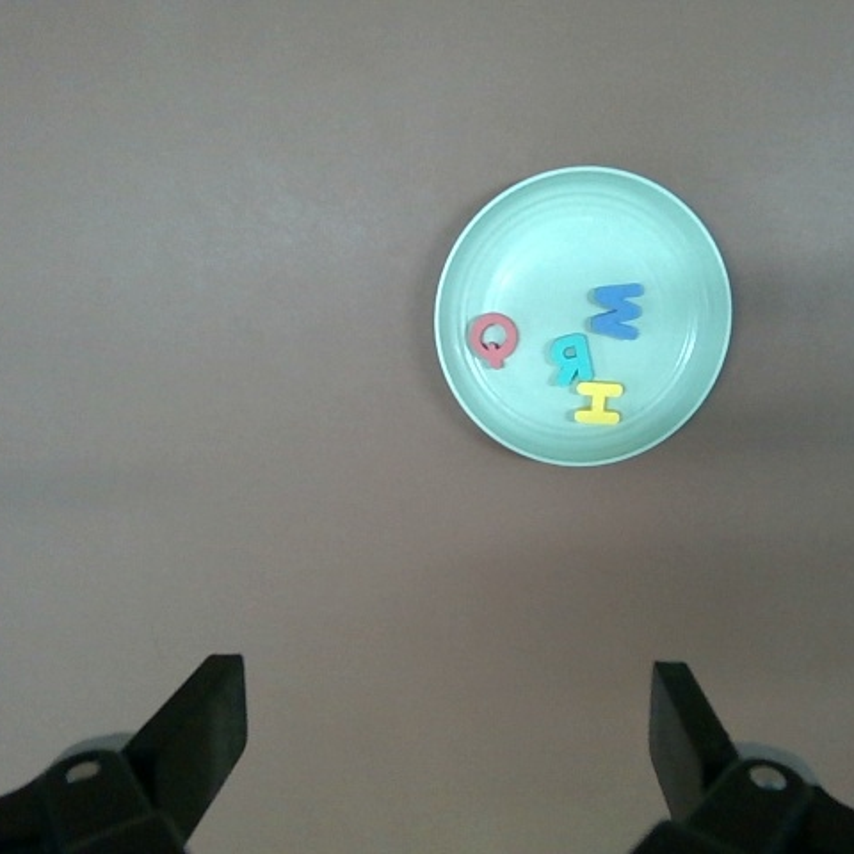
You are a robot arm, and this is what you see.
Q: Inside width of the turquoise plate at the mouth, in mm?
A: 189
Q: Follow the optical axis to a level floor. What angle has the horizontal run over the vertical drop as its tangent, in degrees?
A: 14
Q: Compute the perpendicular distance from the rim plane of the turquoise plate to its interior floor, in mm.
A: 22
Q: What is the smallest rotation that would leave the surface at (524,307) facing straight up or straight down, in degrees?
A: 1
